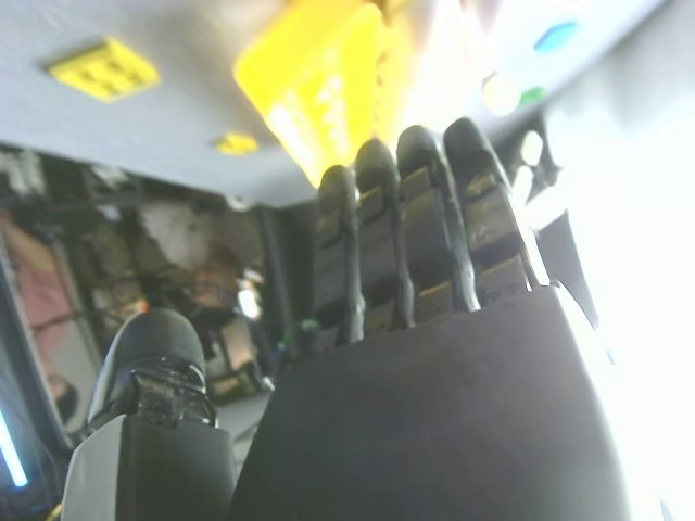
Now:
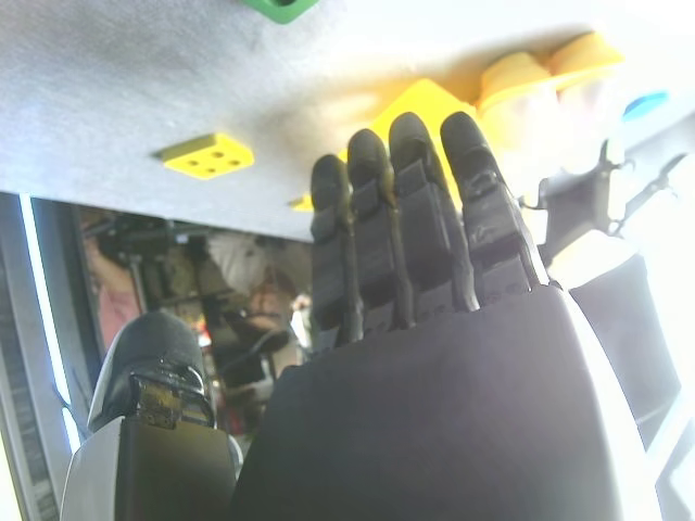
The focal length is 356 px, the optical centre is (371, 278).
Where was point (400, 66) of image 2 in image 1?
out of view
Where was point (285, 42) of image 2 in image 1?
out of view
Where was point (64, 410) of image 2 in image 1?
out of view
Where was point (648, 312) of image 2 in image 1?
[574, 252]
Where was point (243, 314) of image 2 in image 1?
[187, 292]
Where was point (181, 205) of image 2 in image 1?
[88, 142]
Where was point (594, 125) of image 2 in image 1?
[497, 31]
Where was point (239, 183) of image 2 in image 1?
[149, 114]
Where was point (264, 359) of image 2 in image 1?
[214, 338]
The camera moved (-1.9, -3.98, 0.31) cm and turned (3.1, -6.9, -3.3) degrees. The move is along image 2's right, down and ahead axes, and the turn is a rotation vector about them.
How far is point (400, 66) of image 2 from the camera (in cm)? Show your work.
Same point in image 1: out of view, so can't triangulate
Estimated depth ≈ 17.7 cm
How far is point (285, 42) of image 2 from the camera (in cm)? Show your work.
Same point in image 1: out of view, so can't triangulate
Estimated depth ≈ 14.4 cm
